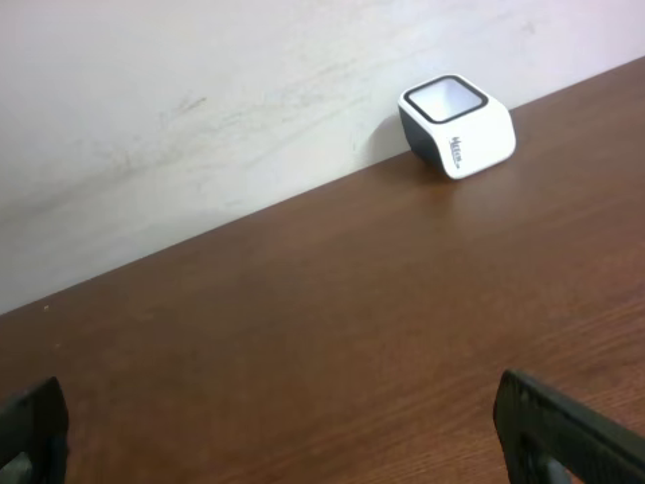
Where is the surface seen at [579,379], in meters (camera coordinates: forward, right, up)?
(0.276, 0.155, -0.083)

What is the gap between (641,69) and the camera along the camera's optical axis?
62.2cm

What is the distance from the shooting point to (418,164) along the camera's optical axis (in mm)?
602

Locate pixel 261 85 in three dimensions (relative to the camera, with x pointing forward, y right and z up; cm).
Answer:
(56.4, -8.1, 20.4)

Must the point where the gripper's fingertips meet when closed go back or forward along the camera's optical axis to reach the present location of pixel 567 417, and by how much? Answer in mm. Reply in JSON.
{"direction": "back", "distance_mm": 19}

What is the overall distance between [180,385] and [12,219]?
1.320ft

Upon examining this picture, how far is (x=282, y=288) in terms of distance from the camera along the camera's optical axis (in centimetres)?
45.7

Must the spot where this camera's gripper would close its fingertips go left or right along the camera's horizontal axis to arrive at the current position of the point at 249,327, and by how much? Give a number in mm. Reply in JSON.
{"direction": "left", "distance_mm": 62}

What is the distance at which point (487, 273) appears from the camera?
381 millimetres

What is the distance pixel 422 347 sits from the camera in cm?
33.5

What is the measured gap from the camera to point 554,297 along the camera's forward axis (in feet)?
1.105

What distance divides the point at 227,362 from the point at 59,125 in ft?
1.293

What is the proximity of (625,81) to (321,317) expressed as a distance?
52.8cm

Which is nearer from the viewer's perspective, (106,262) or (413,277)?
(413,277)

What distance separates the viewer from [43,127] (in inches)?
21.00

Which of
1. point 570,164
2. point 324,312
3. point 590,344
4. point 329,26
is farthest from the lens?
point 329,26

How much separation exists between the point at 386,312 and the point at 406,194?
20.7 centimetres

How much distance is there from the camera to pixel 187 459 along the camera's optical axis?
0.311 metres

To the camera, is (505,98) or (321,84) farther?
(505,98)

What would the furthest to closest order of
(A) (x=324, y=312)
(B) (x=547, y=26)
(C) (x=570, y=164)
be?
1. (B) (x=547, y=26)
2. (C) (x=570, y=164)
3. (A) (x=324, y=312)

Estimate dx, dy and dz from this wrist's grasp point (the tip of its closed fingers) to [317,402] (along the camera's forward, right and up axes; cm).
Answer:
(22.6, 0.6, -8.4)

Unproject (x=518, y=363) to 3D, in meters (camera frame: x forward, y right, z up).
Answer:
(0.299, 0.128, -0.080)

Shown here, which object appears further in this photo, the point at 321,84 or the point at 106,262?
the point at 106,262

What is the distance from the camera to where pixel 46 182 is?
22.20 inches

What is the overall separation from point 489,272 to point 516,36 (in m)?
0.392

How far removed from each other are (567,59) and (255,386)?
610mm

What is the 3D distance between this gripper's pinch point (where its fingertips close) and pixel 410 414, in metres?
0.220
